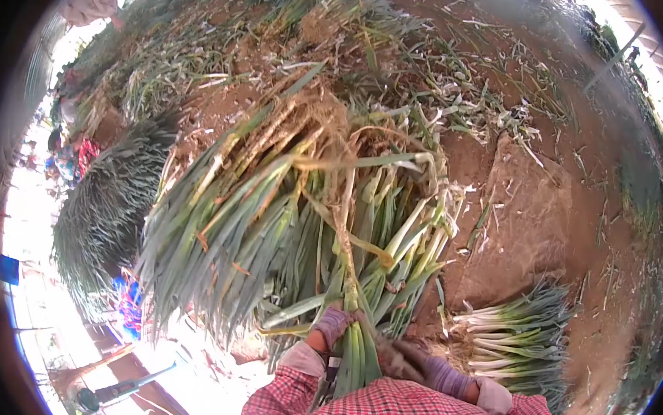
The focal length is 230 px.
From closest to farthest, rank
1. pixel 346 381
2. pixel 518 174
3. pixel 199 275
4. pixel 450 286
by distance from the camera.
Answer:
pixel 346 381
pixel 199 275
pixel 450 286
pixel 518 174

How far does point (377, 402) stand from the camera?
208 mm

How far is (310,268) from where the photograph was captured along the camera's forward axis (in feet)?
2.242

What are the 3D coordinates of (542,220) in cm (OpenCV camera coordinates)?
(156.1, 8.2, 119.8)

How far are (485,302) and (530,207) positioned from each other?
0.782 m

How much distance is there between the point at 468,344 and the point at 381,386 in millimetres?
1113

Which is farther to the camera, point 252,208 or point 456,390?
point 252,208

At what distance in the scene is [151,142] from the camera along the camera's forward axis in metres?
1.551

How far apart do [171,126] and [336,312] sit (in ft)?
6.696

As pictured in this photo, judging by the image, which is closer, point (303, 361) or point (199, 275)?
point (303, 361)

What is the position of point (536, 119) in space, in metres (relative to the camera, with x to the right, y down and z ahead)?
(1.880, -0.853, 1.409)

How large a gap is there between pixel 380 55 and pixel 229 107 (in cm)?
130.2

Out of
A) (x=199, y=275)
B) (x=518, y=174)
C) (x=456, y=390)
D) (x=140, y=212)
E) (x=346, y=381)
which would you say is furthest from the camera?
(x=140, y=212)

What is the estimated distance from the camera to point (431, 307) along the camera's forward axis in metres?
1.160

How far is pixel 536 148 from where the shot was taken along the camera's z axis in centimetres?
134.3

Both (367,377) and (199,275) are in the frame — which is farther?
(199,275)

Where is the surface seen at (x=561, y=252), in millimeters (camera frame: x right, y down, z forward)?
(1758, 334, 1095)

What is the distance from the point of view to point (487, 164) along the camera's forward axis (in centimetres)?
132.6

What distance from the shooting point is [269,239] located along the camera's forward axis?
69.8cm

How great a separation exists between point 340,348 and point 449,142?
1.469m

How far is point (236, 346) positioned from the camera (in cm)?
120.4

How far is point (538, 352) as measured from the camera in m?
0.707

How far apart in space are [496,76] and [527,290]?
1889mm
